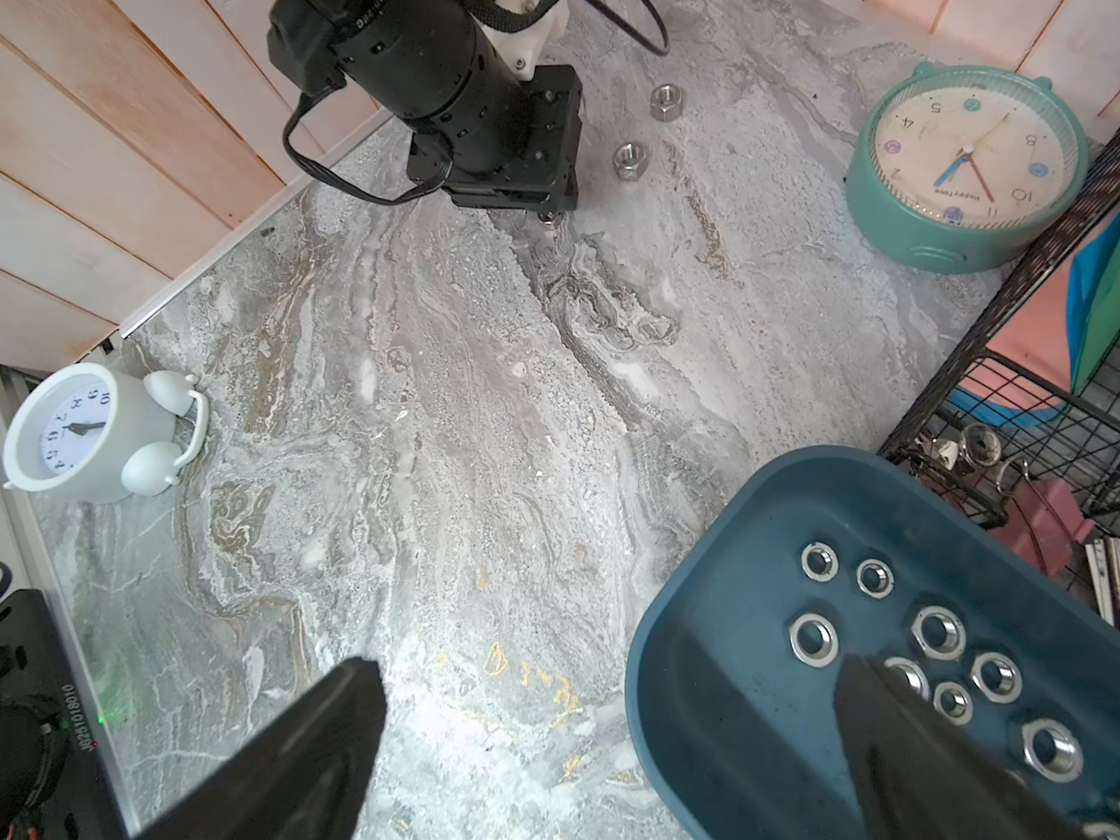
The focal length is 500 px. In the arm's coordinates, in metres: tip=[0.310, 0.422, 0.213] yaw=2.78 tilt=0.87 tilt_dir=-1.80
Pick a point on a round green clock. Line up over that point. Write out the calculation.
Round green clock: pixel (972, 148)
Where the gripper would land: (671, 645)
Offset right in the image ≈ 0.197 m
Offset up in the image ≈ 0.266 m
Image right, in the arm's axes = (cos(yaw), sin(yaw)) = (cos(2.78), sin(2.78)) = (-0.935, 0.354)
Image up, in the arm's axes = (-sin(yaw), cos(yaw)) = (-0.354, -0.935)
Move = offset right · image right + offset up · image up = 0.197 · (-0.935, 0.354) + 0.266 · (-0.354, -0.935) = (-0.278, -0.179) m
Target = tip + move = (0.310, 0.422) + (-0.278, -0.179) = (0.032, 0.243) m
Length of the move = √((-0.278)² + (-0.179)²) = 0.331 m
Lined up before moving (within 0.02 m)? 0.331 ≥ 0.02, so no
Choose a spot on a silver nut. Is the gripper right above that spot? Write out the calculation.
Silver nut: pixel (669, 98)
Where the gripper would land: (671, 645)
Offset right in the image ≈ 0.010 m
Offset up in the image ≈ 0.376 m
Image right, in the arm's axes = (cos(yaw), sin(yaw)) = (cos(2.78), sin(2.78)) = (-0.935, 0.354)
Image up, in the arm's axes = (-sin(yaw), cos(yaw)) = (-0.354, -0.935)
Move = offset right · image right + offset up · image up = 0.010 · (-0.935, 0.354) + 0.376 · (-0.354, -0.935) = (-0.142, -0.348) m
Target = tip + move = (0.310, 0.422) + (-0.142, -0.348) = (0.168, 0.074) m
Length of the move = √((-0.142)² + (-0.348)²) = 0.376 m
Lined up (within 0.02 m)? 0.376 ≥ 0.02, so no
